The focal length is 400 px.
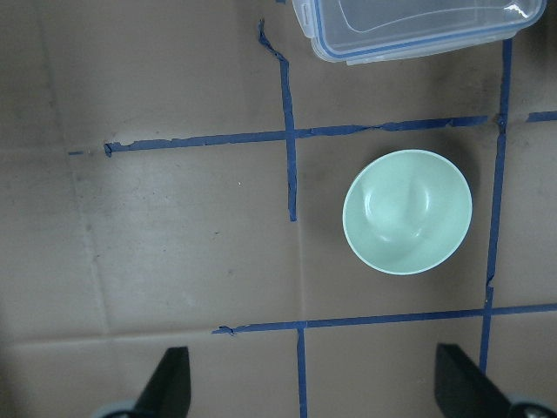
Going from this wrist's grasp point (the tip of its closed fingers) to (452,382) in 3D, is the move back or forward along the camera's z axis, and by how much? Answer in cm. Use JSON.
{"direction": "back", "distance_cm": 2.9}

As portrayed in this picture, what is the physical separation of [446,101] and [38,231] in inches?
19.33

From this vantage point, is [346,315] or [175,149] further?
[346,315]

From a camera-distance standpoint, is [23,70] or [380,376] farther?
[380,376]

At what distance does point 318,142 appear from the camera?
1.483 feet

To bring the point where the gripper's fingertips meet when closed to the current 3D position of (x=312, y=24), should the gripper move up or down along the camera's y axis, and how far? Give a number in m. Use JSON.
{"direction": "up", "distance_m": 0.217}

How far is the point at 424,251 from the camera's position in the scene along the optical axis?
45.3 centimetres

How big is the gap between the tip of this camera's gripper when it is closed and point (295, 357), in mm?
388

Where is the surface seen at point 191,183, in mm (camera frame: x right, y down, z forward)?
(-106, -26, 461)

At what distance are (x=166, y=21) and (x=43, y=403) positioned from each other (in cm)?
51.4

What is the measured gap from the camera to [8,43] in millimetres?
420

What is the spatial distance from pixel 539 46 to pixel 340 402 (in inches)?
19.35

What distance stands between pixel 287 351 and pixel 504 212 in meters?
0.32

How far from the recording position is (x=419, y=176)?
0.45 metres

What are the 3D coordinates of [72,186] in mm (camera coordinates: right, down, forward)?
(-241, -22, 459)

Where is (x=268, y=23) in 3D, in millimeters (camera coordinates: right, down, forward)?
(-16, -190, 419)

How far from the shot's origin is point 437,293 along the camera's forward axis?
19.77 inches

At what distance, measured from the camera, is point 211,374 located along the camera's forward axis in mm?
528

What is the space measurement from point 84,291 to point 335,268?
1.015 feet

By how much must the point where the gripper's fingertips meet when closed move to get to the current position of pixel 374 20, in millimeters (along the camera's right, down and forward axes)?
(72, -229, 206)

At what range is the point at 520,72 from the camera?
0.43 meters

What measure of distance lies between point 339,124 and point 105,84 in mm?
257

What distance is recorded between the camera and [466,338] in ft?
1.70

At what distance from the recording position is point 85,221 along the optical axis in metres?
0.47

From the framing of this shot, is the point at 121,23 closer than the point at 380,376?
Yes
